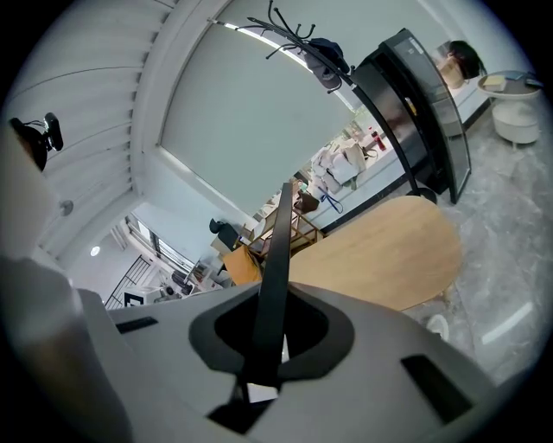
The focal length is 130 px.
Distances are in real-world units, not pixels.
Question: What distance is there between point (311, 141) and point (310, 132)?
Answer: I'd say 0.08 meters.

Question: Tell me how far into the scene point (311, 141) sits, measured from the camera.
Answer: It's about 1.12 meters away.

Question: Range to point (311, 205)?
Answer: Its depth is about 1.31 meters.

